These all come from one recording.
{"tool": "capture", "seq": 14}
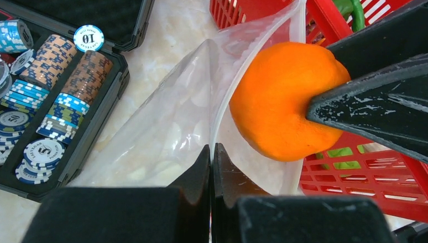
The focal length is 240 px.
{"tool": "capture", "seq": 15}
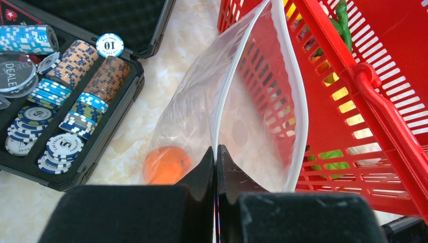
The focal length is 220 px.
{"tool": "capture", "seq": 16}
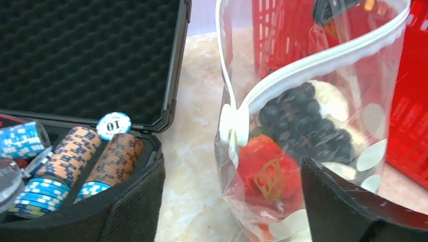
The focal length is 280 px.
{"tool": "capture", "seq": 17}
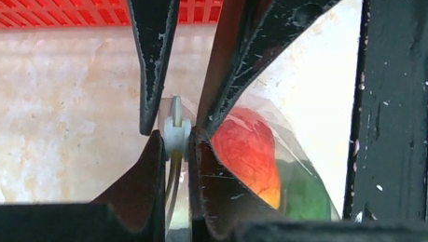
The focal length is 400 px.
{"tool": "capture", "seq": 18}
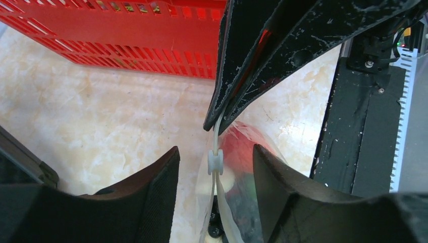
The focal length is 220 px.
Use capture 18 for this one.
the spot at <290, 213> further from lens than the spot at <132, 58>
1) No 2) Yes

1

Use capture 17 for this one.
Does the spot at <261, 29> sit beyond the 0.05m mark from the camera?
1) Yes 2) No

1

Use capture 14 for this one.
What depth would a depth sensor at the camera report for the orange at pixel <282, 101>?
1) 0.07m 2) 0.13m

2

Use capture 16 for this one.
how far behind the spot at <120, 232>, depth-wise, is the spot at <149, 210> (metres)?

0.03m

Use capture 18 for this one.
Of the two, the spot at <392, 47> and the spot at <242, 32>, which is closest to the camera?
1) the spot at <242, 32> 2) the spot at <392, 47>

1

